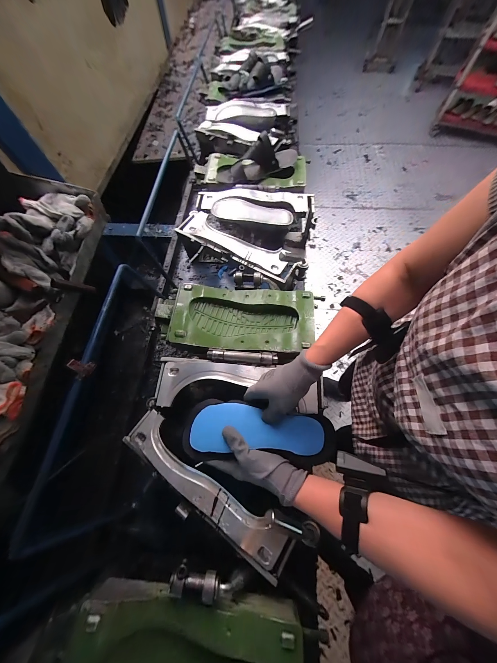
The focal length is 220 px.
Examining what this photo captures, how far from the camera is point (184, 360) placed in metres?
0.52

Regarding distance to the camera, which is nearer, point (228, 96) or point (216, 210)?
point (216, 210)

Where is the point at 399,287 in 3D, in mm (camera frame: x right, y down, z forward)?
(225, -66, 329)

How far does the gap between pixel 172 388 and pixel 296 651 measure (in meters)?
0.45

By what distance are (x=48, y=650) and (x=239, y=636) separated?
0.29 meters

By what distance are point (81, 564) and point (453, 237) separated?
32.91 inches

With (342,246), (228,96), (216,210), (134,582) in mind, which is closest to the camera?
(134,582)

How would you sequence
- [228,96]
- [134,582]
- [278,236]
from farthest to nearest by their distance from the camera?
[228,96]
[278,236]
[134,582]

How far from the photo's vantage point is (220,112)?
1.02m

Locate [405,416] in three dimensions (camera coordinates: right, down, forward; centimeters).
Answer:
(19.8, 10.7, 27.8)

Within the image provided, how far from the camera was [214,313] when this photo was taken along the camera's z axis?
23.46 inches

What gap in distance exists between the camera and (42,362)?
47.0 centimetres

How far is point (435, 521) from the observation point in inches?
10.00

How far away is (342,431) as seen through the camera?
750mm

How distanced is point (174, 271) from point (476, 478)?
2.847 ft

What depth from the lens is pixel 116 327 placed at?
144.3cm

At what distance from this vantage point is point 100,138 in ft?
4.50

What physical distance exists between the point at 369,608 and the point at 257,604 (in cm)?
38.6

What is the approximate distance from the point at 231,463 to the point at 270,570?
0.17m

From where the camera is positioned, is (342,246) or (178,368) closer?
(178,368)

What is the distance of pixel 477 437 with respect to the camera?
18.6 centimetres

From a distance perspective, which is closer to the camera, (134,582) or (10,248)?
(134,582)

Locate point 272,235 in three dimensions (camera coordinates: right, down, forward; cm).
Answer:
(9.2, -37.2, 85.1)
